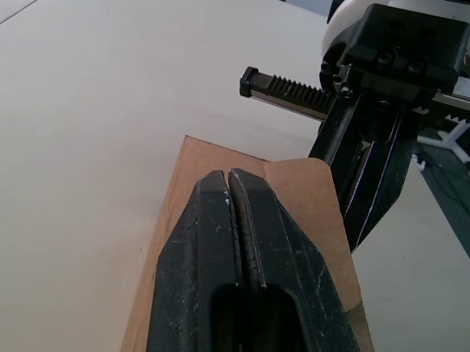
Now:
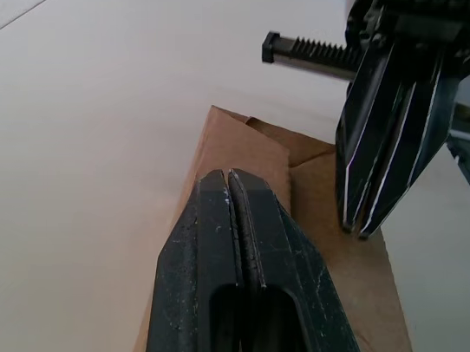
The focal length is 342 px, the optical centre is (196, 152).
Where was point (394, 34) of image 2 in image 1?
[360, 88]
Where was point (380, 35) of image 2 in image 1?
[347, 88]
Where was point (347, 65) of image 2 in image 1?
[319, 107]
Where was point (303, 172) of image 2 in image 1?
hidden
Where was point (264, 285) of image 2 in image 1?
on the gripper
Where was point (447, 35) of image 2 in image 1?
[407, 94]
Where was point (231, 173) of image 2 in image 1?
on the gripper
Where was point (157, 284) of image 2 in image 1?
on the gripper
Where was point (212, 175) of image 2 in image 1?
on the gripper
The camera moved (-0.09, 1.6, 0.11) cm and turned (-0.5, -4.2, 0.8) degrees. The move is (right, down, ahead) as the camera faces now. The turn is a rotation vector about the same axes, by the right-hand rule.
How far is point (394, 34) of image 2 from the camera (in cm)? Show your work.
Match in image 1: (360, 88)
Lens distortion: small
Without the rotation = (360, 88) rotated by (0.5, 4.2, -0.8) degrees = (391, 80)
Disparity in y = 80 − 34 = 46 px
Pixels from centre = 80 − 152 = -72 px
Depth = (focal length × move down − pixels from centre × move ahead) ÷ disparity = (342 × 1.6 − (-72) × 0.11) ÷ 46 = (547.2 − (-7.92)) ÷ 46 = 555.12 ÷ 46 = 12.1 cm
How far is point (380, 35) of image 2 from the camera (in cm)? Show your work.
Match in image 1: (347, 88)
Lens distortion: small
Without the rotation = (347, 88) rotated by (0.5, 4.2, -0.8) degrees = (377, 80)
Disparity in y = 80 − 35 = 45 px
Pixels from centre = 80 − 152 = -72 px
Depth = (focal length × move down − pixels from centre × move ahead) ÷ disparity = (342 × 1.6 − (-72) × 0.11) ÷ 45 = (547.2 − (-7.92)) ÷ 45 = 555.12 ÷ 45 = 12.3 cm
